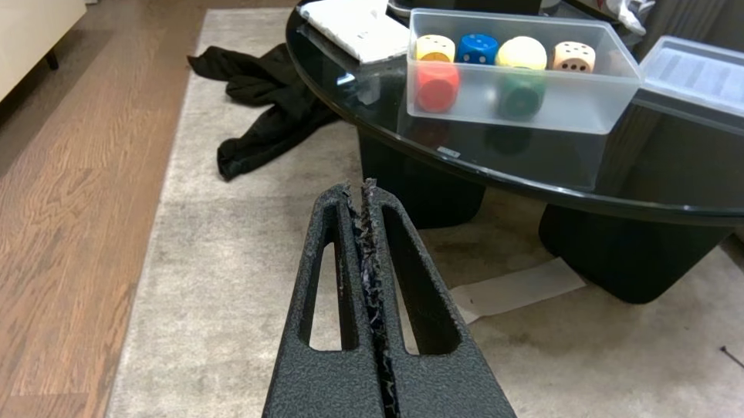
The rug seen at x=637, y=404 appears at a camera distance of 77.8 cm.
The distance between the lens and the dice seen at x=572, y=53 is 64.3 cm.
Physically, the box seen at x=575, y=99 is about 24.7 cm in length.
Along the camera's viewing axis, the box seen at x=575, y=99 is 56.6 cm out.
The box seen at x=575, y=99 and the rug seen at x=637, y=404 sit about 51.6 cm from each other.
